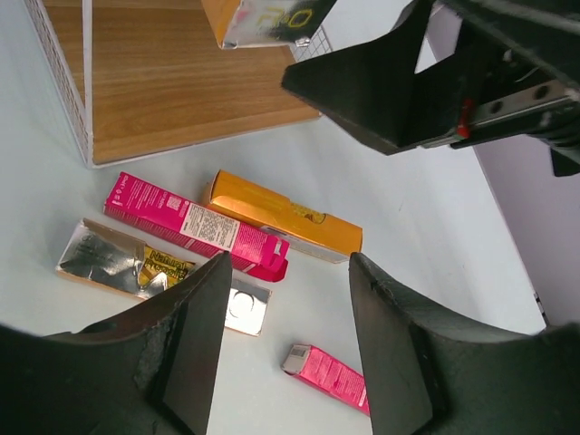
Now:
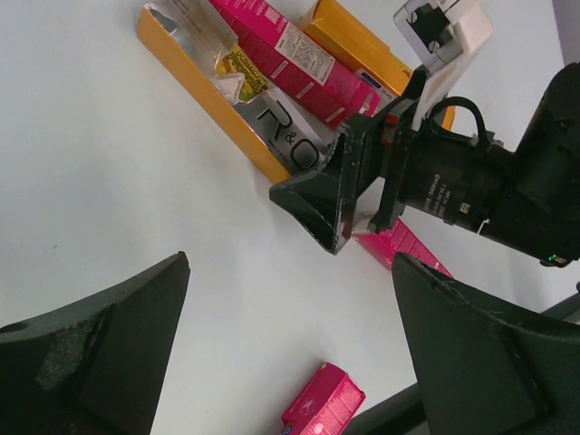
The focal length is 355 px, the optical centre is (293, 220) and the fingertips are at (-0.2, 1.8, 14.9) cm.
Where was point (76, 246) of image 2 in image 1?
out of view
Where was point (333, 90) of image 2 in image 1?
[241, 252]
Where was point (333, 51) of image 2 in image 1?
[236, 216]
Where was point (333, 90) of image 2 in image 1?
[242, 251]
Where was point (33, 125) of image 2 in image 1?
out of view
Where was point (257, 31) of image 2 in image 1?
[161, 222]
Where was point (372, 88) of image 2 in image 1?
[279, 237]
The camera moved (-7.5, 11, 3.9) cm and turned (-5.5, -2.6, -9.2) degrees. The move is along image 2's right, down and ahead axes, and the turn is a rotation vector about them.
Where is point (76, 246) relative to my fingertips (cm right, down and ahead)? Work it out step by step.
Same point in image 1: out of view, so can't triangulate
Depth ≈ 25.0 cm
Right of the camera = (x - centre x) × depth / focal length = (76 - 293) × 25.0 / 355 = -15.3 cm
Down from the camera = (y - centre y) × depth / focal length = (246 - 220) × 25.0 / 355 = 1.8 cm
From the fingertips = (right, down, depth) - fingertips = (-15.3, 1.8, 25.0) - (-0.2, 1.8, 14.9) = (-15.1, 0.0, 10.1) cm
Between the fingers? no
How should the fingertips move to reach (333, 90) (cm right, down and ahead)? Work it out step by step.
Same point in image 1: (241, 252)
Lens distortion: small
With the camera's turn undone = (241, 252) rotated by (5.5, 2.6, 9.2) degrees = (256, 211)
Disparity in y = 211 - 90 = 121 px
Pixels from centre = 211 - 220 = -9 px
Depth = (focal length × move down - pixels from centre × move ahead) / disparity = (355 × 11 - (-9) × 3.9) / 121 = (3905 - (-35.1)) / 121 = 3940.1 / 121 = 32.6 cm
Right of the camera = (x - centre x) × depth / focal length = (333 - 293) × 32.6 / 355 = 3.7 cm
Down from the camera = (y - centre y) × depth / focal length = (90 - 220) × 32.6 / 355 = -11.9 cm
From the fingertips = (right, down, depth) - fingertips = (3.7, -11.9, 32.6) - (-0.2, 1.8, 14.9) = (3.9, -13.7, 17.7) cm
Between the fingers? no
